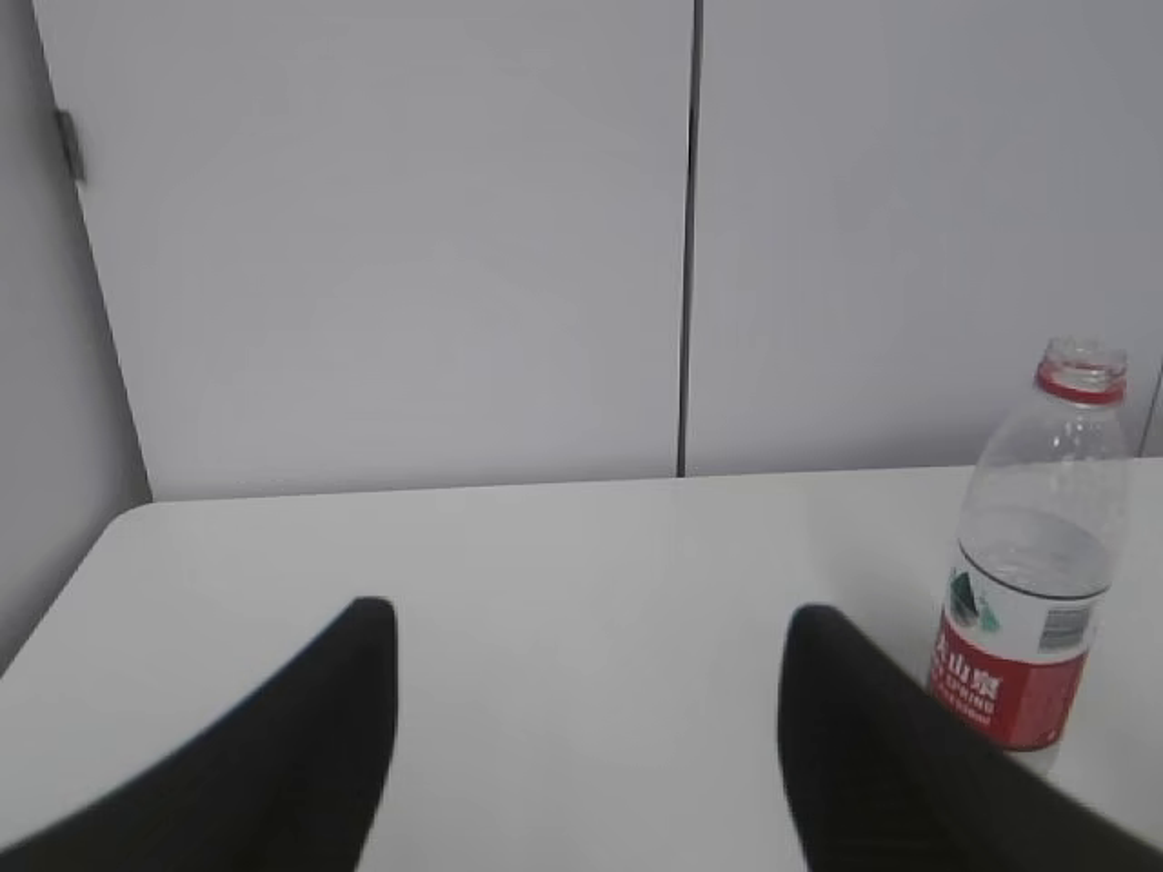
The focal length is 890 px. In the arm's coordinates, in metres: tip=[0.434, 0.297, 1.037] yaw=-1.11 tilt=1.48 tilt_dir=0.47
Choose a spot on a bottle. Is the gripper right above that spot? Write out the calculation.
Bottle: pixel (1034, 585)
Spot straight below the gripper: below the image
Error right in the image ≈ 0.170 m
Error up in the image ≈ 0.200 m
Image right, in the arm's axes = (cos(yaw), sin(yaw)) = (cos(-1.11), sin(-1.11)) = (0.445, -0.896)
Image up, in the arm's axes = (-sin(yaw), cos(yaw)) = (0.896, 0.445)
Move = error right × image right + error up × image up = 0.170 × (0.445, -0.896) + 0.200 × (0.896, 0.445) = (0.255, -0.063) m
Goal = tip + move = (0.434, 0.297) + (0.255, -0.063) = (0.689, 0.234) m
Distance to move = √(0.255² + (-0.063)²) = 0.263 m
Lined up (within 0.02 m)? 0.263 ≥ 0.02, so no
